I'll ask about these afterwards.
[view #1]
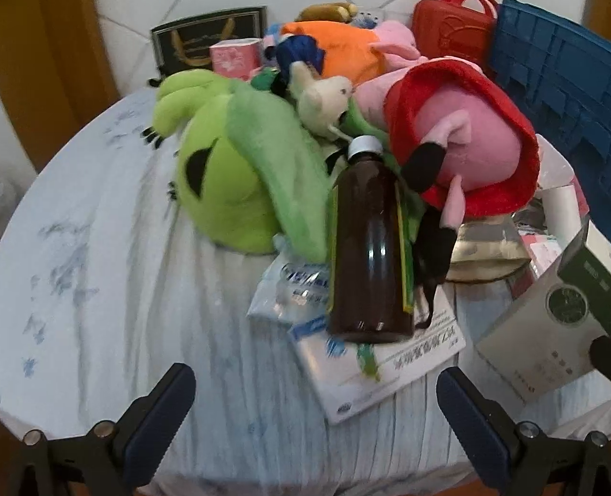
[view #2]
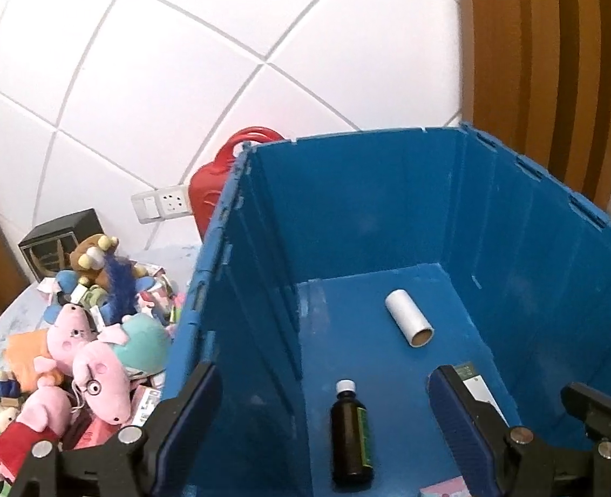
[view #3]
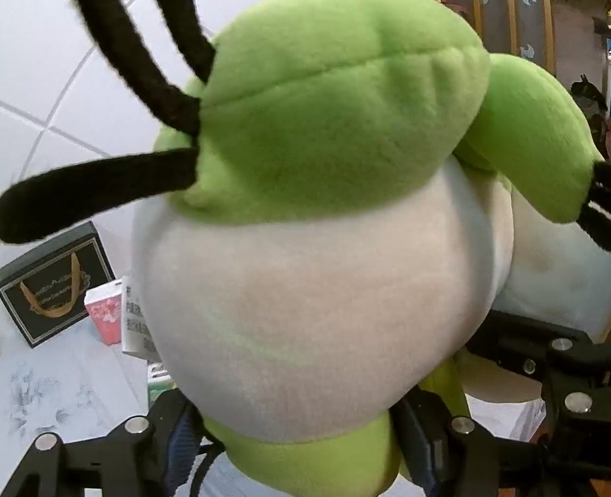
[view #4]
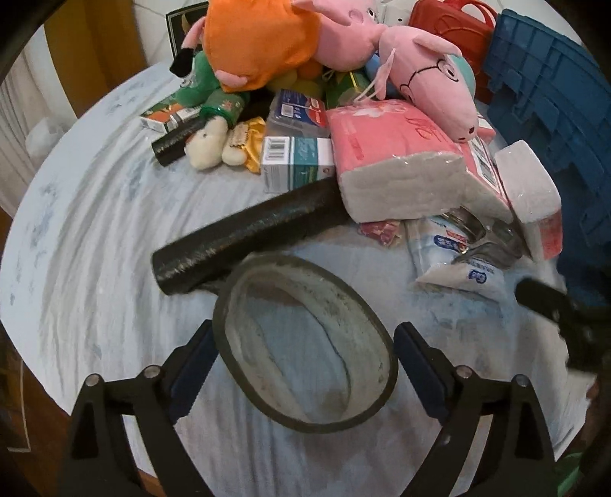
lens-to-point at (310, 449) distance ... 11.2 centimetres
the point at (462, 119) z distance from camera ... 12.9 centimetres
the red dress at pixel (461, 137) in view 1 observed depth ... 14.4 centimetres
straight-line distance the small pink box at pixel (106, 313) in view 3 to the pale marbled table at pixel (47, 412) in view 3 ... 22.9 centimetres
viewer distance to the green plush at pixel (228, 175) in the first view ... 17.7 centimetres
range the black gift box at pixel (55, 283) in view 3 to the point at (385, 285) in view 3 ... 73.7 centimetres
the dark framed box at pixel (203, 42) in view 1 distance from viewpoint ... 46.6 centimetres
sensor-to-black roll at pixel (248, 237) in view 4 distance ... 15.1 centimetres
